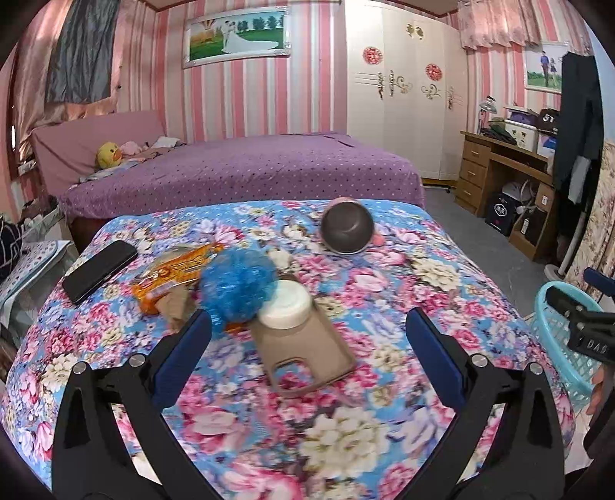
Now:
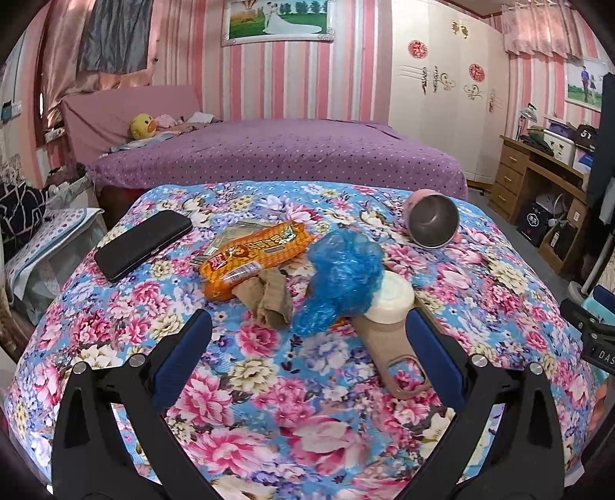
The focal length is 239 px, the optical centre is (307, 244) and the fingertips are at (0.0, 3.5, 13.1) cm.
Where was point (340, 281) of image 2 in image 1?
[220, 292]
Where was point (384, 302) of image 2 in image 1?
[279, 309]
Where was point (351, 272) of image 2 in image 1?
[228, 284]
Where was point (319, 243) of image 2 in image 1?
[213, 261]
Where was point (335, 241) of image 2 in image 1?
[222, 258]
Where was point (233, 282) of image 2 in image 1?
[154, 298]
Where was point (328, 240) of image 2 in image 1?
[218, 258]
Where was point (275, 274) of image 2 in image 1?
[179, 289]
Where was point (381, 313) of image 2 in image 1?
[275, 320]
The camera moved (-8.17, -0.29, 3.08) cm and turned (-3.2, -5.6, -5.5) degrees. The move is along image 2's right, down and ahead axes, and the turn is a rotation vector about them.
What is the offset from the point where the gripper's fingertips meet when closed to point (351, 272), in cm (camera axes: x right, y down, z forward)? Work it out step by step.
Match in image 1: (228, 284)
Lens distortion: small
With the camera's turn undone = (228, 284) rotated by (3.2, 5.6, 5.5) degrees = (251, 263)
Shift in x = 251 - 351 = -100 px
Pixels from centre = 251 - 307 = -56 px
Depth = (focal length * move right - pixels from centre * move ahead) / shift = (239 * (-8.17) - (-56) * 3.08) / (-100) = (-1952.63 - (-172.48)) / (-100) = -1780.15 / (-100) = 17.8 cm
Right of the camera = (x - centre x) * depth / focal length = (351 - 307) * 17.8 / 239 = 3.3 cm
Down from the camera = (y - centre y) * depth / focal length = (272 - 244) * 17.8 / 239 = 2.1 cm
Offset = (right, down, depth) - fingertips = (3.3, 2.1, 17.8) - (0.0, 3.5, 13.1) = (3.3, -1.4, 4.7) cm
Between the fingers? no
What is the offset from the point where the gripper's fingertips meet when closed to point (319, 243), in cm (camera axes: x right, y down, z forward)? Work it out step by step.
Match in image 1: (213, 261)
Lens distortion: too large to triangulate
Depth ≈ 19.3 cm
Right of the camera = (x - centre x) * depth / focal length = (319 - 307) * 19.3 / 239 = 1.0 cm
Down from the camera = (y - centre y) * depth / focal length = (243 - 244) * 19.3 / 239 = -0.1 cm
Offset = (right, down, depth) - fingertips = (1.0, -0.1, 19.3) - (0.0, 3.5, 13.1) = (1.0, -3.6, 6.2) cm
Between the fingers? no
